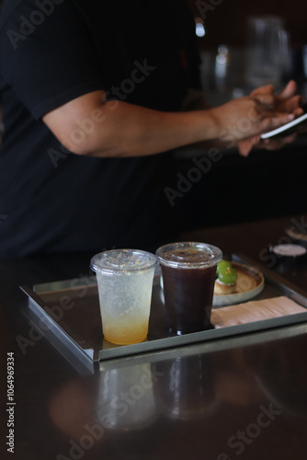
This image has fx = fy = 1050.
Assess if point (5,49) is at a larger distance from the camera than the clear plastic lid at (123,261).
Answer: Yes.
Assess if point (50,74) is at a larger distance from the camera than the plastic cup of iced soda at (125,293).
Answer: Yes.
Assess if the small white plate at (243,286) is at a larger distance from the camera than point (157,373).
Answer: Yes.
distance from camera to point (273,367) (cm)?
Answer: ~145.3 centimeters.
